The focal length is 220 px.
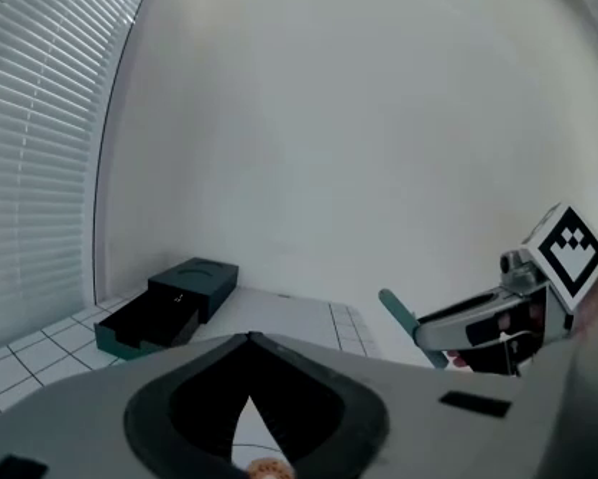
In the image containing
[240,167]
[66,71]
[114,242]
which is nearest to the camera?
[66,71]

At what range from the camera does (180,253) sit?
23.74 inches

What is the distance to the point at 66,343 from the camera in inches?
7.71

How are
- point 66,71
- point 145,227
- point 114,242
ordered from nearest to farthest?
point 66,71 < point 114,242 < point 145,227

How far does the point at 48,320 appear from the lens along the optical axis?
0.722 ft

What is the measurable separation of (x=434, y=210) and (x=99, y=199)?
0.869 m

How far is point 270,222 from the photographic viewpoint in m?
0.611

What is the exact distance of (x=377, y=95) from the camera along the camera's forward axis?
59.3cm

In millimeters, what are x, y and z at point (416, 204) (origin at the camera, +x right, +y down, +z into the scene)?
(347, -97, 630)

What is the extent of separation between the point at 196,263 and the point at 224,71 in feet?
2.027

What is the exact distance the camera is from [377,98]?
59.4 cm

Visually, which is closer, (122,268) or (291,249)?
(122,268)

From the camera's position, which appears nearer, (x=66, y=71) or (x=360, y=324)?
(x=66, y=71)

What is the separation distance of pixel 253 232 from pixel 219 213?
0.117 metres

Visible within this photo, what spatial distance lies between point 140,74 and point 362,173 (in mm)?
638

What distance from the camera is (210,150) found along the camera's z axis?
0.579m

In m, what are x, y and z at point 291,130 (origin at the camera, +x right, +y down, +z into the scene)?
(-0.013, -0.314, 0.588)

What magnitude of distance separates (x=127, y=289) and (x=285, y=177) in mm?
520

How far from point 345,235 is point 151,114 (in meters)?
0.619

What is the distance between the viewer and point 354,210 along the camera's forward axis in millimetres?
621

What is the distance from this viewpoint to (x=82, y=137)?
26.2 cm

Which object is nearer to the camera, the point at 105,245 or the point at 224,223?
the point at 105,245

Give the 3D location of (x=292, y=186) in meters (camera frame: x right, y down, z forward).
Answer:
(-0.015, -0.149, 0.605)
